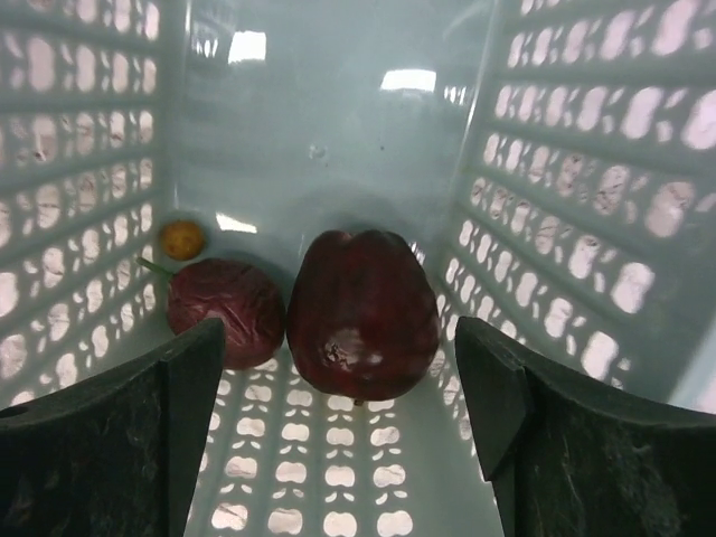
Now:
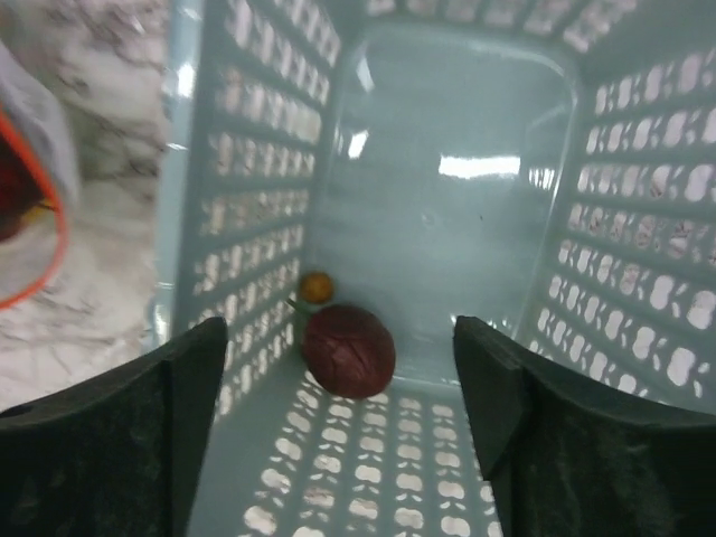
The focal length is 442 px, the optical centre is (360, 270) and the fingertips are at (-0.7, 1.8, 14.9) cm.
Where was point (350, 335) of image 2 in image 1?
[222, 294]
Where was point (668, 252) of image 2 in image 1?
[595, 204]
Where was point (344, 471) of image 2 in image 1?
[212, 468]
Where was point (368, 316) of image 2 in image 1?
[246, 269]
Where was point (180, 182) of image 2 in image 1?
out of view
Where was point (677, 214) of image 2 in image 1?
[609, 154]
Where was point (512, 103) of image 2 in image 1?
out of view
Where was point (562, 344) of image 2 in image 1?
[469, 302]
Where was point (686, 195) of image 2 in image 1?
[621, 128]
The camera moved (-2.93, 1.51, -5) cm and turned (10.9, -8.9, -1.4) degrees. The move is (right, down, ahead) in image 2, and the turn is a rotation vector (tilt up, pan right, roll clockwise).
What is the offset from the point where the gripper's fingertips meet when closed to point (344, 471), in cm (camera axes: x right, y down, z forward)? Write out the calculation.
Match in image 1: (212, 468)
Lens distortion: small
With the camera's turn undone = (212, 468) rotated by (-10.9, 8.9, 1.4) degrees = (267, 565)
Disparity in y = 565 - 471 = 94 px
Pixels from centre = 565 - 270 = 295 px
Depth = (focal length * move down - pixels from centre * move ahead) / disparity = (442 * 1.51 - 295 * (-5)) / 94 = (667.42 - (-1475)) / 94 = 2142.42 / 94 = 22.8 cm
Right of the camera = (x - centre x) * depth / focal length = (344 - 360) * 22.8 / 442 = -0.8 cm
Down from the camera = (y - centre y) * depth / focal length = (471 - 270) * 22.8 / 442 = 10.4 cm
Offset = (right, down, depth) - fingertips = (-0.8, 10.4, 22.8) - (-0.7, 1.8, 14.9) = (-0.1, 8.6, 7.9) cm
Is that point where the fingertips would close? no
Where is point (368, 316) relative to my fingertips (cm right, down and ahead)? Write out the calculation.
Match in image 1: (246, 269)
Lens distortion: small
With the camera's turn undone = (246, 269) rotated by (-10.9, 8.9, 1.4) degrees = (315, 351)
Disparity in x = 315 - 368 = -53 px
Pixels from centre = 315 - 360 = -45 px
Depth = (focal length * move right - pixels from centre * move ahead) / disparity = (442 * (-2.93) - (-45) * (-5)) / (-53) = (-1295.06 - 225) / (-53) = -1520.06 / (-53) = 28.7 cm
Right of the camera = (x - centre x) * depth / focal length = (368 - 360) * 28.7 / 442 = 0.5 cm
Down from the camera = (y - centre y) * depth / focal length = (316 - 270) * 28.7 / 442 = 3.0 cm
Offset = (right, down, depth) - fingertips = (0.5, 3.0, 28.7) - (-0.7, 1.8, 14.9) = (1.2, 1.2, 13.8) cm
Is that point where the fingertips would close? no
